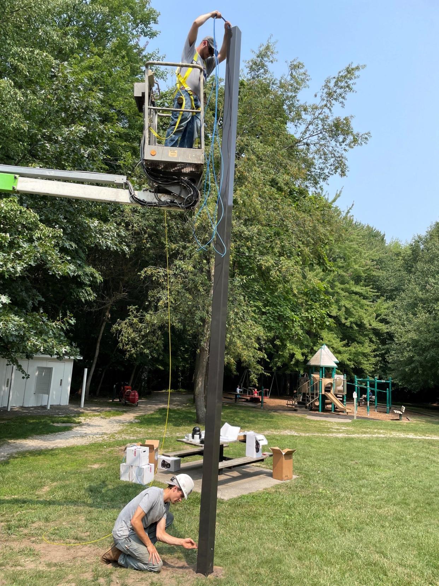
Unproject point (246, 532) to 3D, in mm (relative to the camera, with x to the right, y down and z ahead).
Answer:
(314, 2781, 5430)

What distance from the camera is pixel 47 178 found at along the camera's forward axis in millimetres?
5879

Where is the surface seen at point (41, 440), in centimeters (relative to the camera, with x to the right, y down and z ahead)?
(-438, 362, 1152)

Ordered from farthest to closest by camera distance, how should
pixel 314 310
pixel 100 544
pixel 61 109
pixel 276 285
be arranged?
pixel 314 310
pixel 276 285
pixel 61 109
pixel 100 544

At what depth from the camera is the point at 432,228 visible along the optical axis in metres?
40.2

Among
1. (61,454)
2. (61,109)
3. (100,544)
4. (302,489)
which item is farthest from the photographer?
(61,109)

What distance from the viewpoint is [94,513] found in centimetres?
580

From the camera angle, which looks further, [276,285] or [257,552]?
[276,285]

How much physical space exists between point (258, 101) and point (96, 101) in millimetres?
6287

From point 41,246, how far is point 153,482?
4.93m

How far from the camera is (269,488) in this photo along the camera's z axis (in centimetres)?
745

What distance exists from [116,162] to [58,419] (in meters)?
10.4

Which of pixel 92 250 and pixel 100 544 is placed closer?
pixel 100 544

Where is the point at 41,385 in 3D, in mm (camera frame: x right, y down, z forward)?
(-7068, 3678, 18578)

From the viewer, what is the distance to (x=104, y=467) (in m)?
8.34

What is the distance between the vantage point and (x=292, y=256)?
54.9 ft

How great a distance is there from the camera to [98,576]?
4.18m

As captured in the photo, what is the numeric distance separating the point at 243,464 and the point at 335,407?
17.3m

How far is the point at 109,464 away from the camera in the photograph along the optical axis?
8.73 m

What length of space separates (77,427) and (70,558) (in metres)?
9.73

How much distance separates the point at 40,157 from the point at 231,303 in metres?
6.48

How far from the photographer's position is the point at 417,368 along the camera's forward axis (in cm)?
2623

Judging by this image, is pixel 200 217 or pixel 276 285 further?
pixel 276 285
